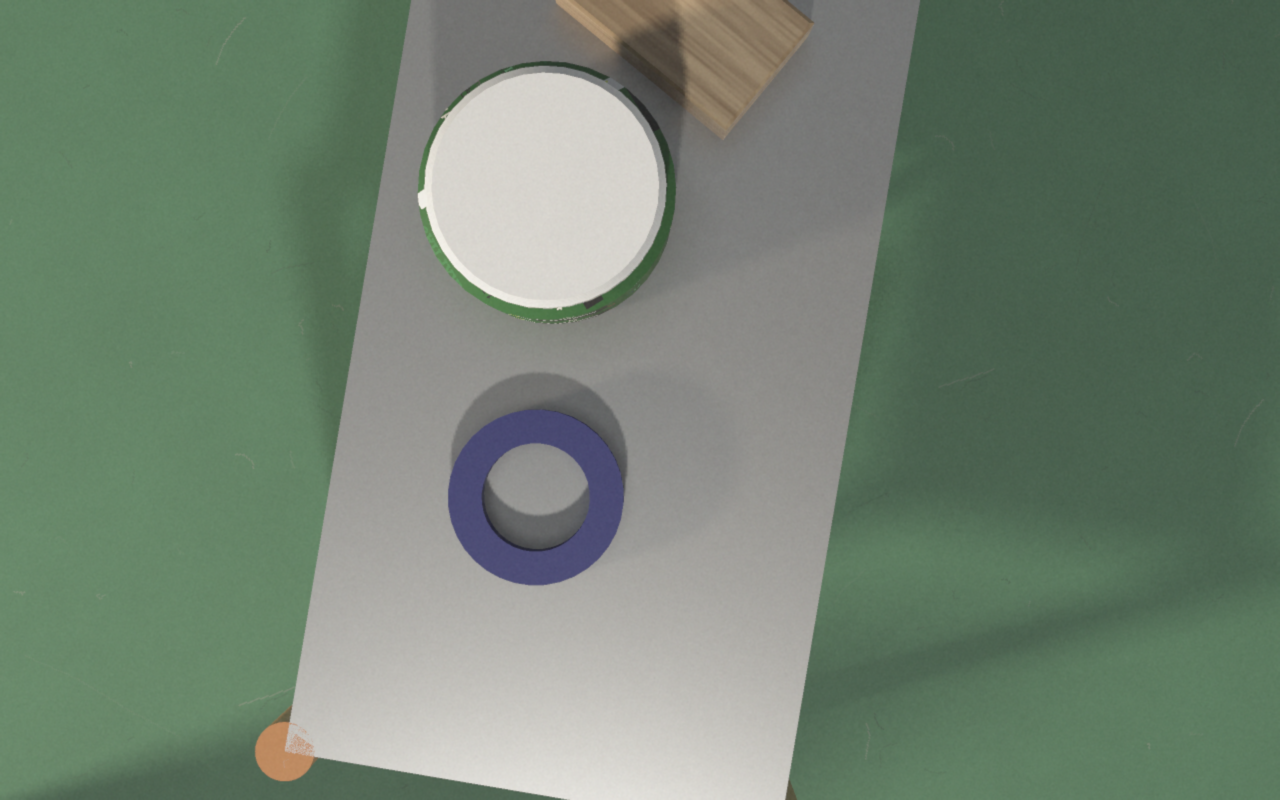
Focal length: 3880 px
### How far does the camera sit from the jar at pixel (547,192) in cm? Round it.
105 centimeters from the camera.

### quick q: pixel (1039,259) under 100 centimeters from the cam? True or false?
False

### I want to know how far pixel (792,189) is from the camera. [cm] Round it.
About 116 centimeters.

### Is the gap between the camera and pixel (581,738) smaller than 170 centimeters? True or false?
True

### For this image, is the camera closer to pixel (852,439) or not, when compared with pixel (565,401)? True or false?
False

